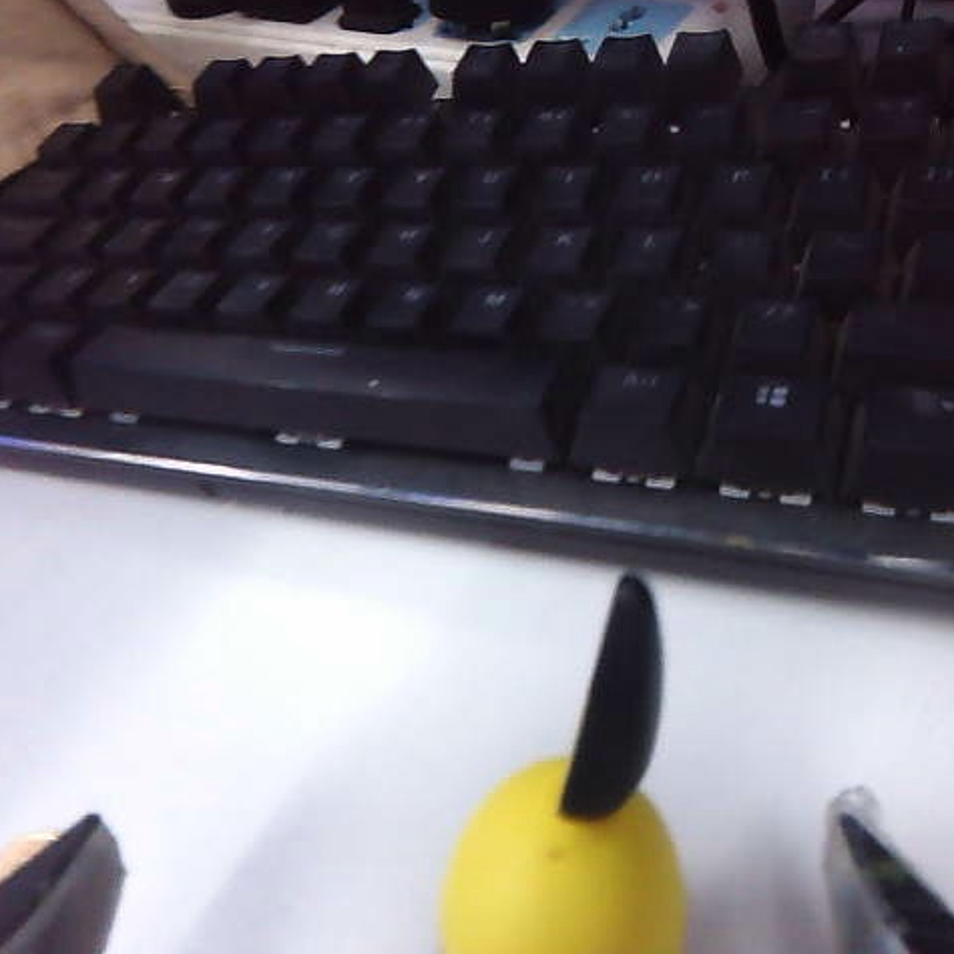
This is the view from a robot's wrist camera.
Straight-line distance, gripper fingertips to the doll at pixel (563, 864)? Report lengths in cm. 1.1 cm
